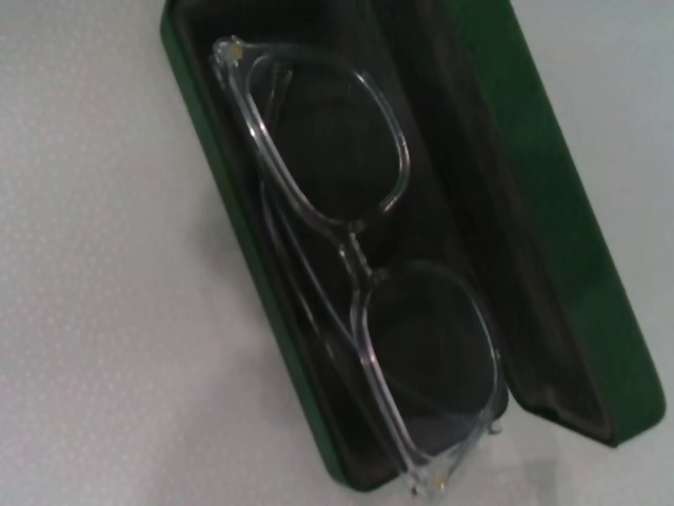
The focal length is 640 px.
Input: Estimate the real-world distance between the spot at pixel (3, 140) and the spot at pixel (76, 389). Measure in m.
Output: about 0.074 metres
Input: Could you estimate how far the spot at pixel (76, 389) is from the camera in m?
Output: about 0.180 metres
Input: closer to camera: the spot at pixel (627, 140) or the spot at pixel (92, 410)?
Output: the spot at pixel (92, 410)
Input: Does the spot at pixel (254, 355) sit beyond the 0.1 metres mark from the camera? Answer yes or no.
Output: yes
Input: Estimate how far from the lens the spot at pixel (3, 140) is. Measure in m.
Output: about 0.184 metres
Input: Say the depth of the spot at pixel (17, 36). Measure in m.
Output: about 0.191 metres
